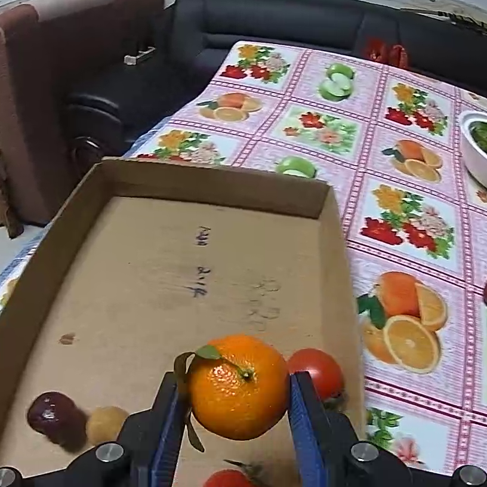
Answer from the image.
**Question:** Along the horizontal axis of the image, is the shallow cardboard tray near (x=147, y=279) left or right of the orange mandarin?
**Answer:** left

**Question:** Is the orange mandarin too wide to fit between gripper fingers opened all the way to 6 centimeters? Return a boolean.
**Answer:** false

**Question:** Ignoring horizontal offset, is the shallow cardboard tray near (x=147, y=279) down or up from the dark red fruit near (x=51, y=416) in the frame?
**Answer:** up

